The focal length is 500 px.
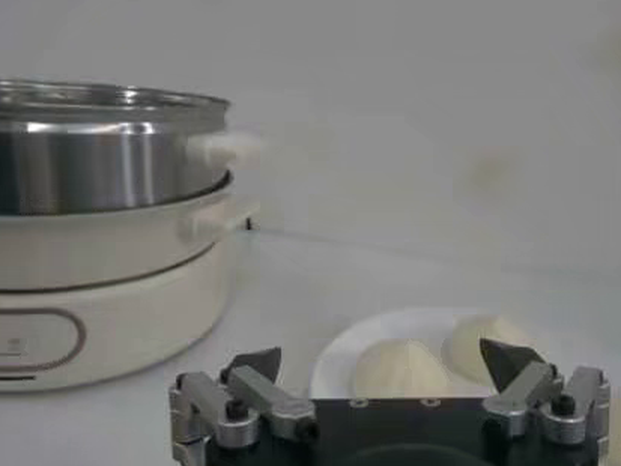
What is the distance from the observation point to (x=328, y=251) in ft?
2.496

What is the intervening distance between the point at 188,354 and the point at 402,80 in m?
0.463

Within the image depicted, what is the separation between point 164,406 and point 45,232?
0.159m

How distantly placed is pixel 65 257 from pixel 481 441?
0.329 meters

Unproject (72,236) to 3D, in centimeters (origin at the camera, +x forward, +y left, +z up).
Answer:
(37.0, 16.8, -0.3)

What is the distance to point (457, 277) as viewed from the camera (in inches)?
27.81

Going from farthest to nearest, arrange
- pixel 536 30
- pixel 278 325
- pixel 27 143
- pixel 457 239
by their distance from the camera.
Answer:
pixel 457 239
pixel 536 30
pixel 278 325
pixel 27 143

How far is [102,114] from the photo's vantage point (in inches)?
14.24

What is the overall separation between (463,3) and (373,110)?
0.185 m

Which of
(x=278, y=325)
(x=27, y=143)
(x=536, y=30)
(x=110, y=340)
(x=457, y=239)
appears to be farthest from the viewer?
(x=457, y=239)

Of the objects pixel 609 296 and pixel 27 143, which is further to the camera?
pixel 609 296

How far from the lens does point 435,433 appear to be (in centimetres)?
14.1

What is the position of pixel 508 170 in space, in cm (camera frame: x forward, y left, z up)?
(67.6, -28.1, 8.8)

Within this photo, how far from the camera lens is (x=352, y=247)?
77.0 cm

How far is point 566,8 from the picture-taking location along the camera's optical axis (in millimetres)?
610

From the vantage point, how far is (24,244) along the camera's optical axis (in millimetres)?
364

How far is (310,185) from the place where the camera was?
0.767 metres

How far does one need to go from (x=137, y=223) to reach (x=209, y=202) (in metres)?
0.069

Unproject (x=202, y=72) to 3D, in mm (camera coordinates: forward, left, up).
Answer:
(780, 163, 245)

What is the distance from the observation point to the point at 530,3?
0.622 meters

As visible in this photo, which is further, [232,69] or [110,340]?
[232,69]

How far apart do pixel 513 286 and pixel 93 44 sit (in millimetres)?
748

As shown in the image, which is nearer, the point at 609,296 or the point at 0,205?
the point at 0,205
